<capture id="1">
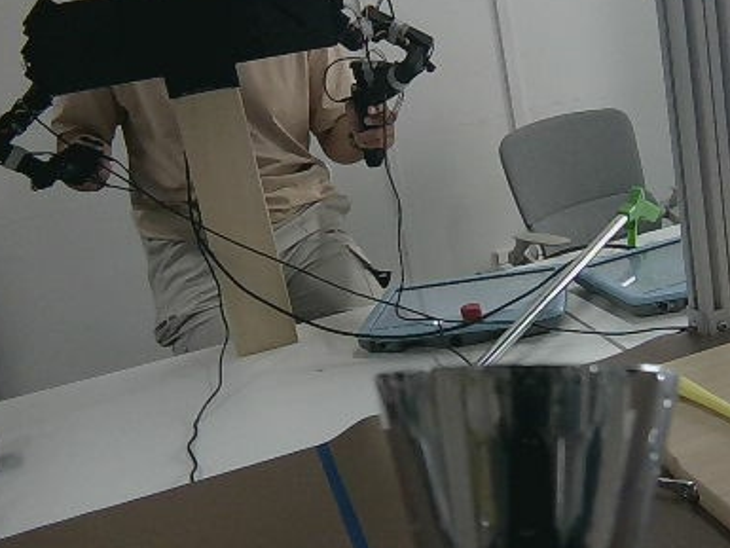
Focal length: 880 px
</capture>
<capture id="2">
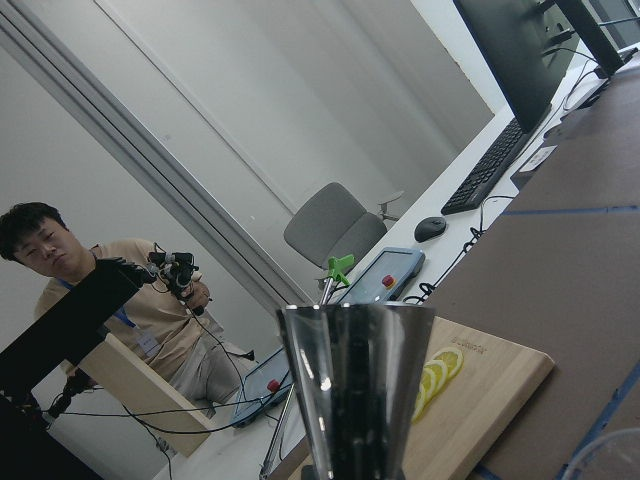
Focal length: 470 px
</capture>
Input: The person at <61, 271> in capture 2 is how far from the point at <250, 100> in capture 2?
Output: Roughly 154 cm.
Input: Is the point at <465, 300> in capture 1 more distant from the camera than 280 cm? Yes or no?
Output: No.
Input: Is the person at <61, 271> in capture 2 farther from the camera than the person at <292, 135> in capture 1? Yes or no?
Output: No.
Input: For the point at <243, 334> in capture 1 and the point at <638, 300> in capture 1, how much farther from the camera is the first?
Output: Roughly 19 cm.
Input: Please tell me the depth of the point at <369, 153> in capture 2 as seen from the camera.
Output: Roughly 290 cm.
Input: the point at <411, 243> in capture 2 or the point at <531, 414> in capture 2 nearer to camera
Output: The point at <531, 414> in capture 2.
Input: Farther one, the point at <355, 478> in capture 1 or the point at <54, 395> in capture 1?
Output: The point at <54, 395> in capture 1.
